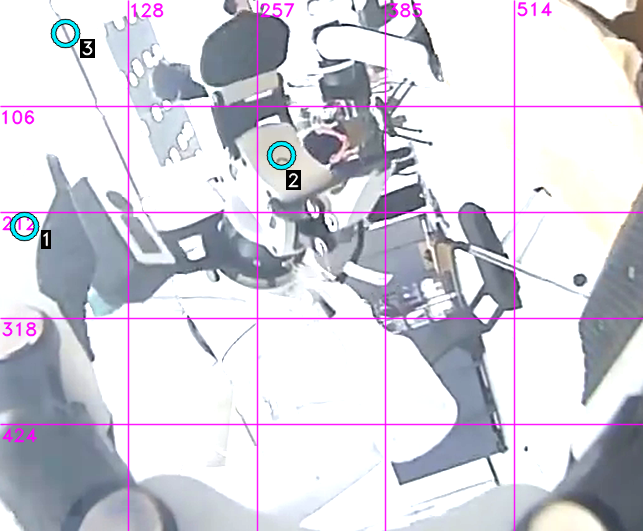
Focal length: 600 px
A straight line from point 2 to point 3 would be 322.3 inches long.
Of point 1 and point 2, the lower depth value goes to point 1.
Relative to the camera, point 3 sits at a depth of 286.4 inches.
